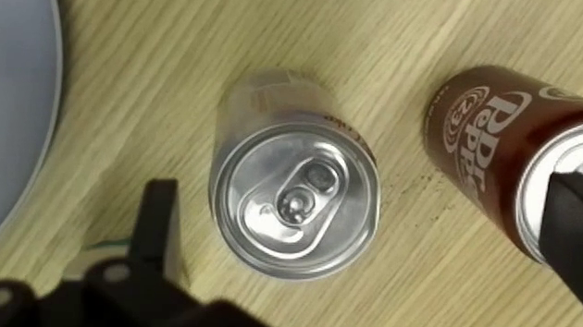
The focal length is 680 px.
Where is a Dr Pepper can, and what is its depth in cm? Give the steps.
Location: (498, 142)
Opposite edges: (519, 249), (578, 96)
Size in the image = sqrt((578 - 519)**2 + (249 - 96)**2) = 164 px
Real size ~ 5.5 cm
Depth = focal length * real size / size in the image = 680 * 5.5 / 164 = 22.8 cm
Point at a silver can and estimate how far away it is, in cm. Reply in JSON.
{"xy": [294, 199], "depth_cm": 21.6}
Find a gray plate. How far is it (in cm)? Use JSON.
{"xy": [7, 79], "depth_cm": 30.8}
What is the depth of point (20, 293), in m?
0.109
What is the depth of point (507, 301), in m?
0.344
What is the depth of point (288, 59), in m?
0.313
